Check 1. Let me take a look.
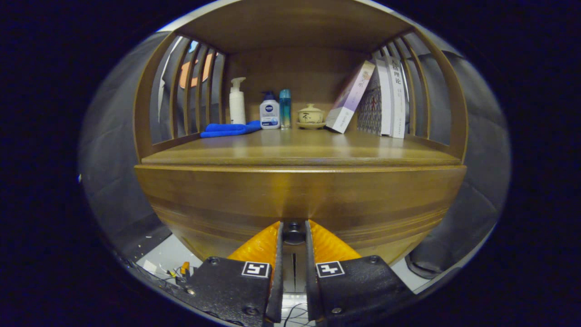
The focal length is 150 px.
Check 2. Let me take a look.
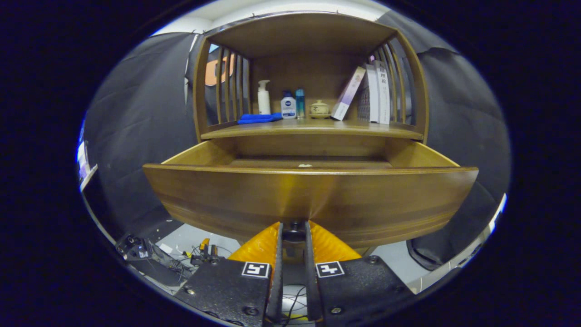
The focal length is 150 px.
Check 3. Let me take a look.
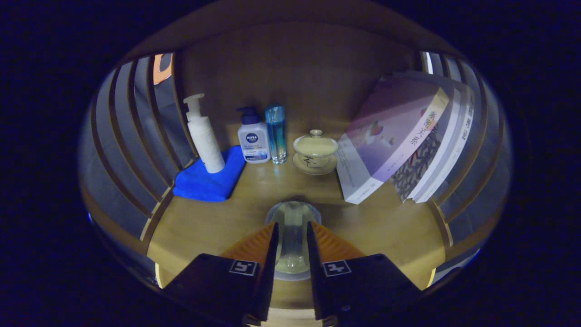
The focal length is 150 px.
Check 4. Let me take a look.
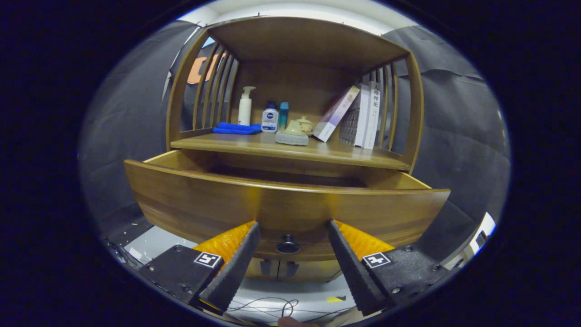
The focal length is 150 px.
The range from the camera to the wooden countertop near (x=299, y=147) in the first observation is 7 in.
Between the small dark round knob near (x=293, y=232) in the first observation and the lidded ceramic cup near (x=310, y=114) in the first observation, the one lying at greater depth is the lidded ceramic cup.
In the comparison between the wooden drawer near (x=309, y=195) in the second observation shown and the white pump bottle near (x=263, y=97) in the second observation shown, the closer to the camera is the wooden drawer.
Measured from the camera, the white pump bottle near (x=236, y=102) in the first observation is 14 in away.
